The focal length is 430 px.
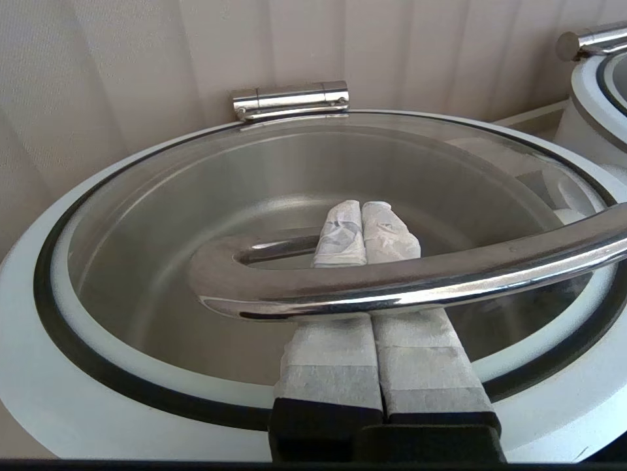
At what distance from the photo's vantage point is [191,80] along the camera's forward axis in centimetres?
40.8

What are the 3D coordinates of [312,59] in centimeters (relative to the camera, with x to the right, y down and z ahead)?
(-0.1, -18.2, 44.1)

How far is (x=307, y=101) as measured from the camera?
16.69 inches

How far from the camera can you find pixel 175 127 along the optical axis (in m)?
0.43

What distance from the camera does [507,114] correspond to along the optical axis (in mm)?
605

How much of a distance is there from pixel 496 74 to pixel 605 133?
22.3 centimetres

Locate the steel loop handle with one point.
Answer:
[429,275]

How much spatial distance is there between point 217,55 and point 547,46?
0.44 m

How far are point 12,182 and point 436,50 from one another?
0.46 meters

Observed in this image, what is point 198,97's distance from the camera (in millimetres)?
419

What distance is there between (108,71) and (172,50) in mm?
58

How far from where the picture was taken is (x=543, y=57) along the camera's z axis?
56.6 centimetres

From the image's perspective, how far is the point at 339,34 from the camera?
437 millimetres

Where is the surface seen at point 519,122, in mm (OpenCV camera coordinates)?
(280, -154, 568)

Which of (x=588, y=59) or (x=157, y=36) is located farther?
(x=588, y=59)

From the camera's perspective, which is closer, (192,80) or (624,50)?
(192,80)

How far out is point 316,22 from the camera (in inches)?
16.58

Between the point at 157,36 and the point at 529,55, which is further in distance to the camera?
the point at 529,55
